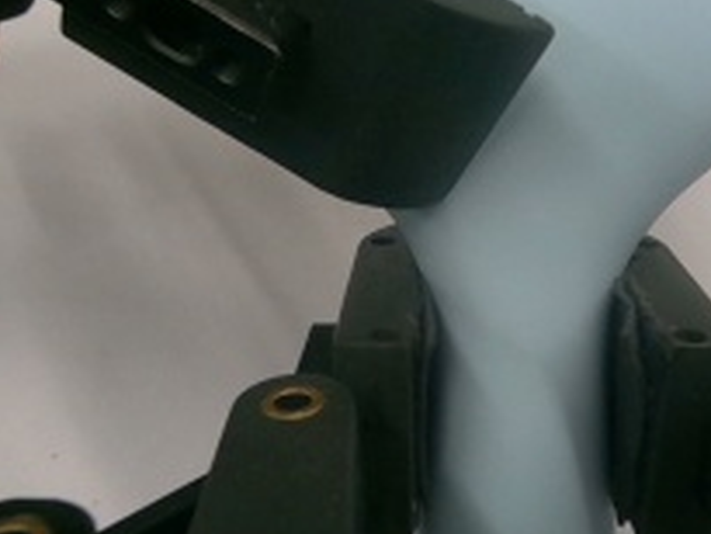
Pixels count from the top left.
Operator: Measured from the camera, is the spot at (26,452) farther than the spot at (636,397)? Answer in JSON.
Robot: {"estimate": true}
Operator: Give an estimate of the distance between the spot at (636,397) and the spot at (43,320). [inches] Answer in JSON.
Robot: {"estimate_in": 6.6}
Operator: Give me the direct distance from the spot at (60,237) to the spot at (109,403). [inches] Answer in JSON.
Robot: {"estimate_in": 2.2}
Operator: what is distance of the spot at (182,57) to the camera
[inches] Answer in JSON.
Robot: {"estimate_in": 2.8}
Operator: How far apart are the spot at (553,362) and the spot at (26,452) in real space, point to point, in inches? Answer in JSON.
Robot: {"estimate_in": 5.6}
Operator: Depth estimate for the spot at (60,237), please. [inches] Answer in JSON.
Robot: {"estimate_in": 8.6}
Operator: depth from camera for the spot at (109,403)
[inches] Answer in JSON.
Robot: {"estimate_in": 7.4}
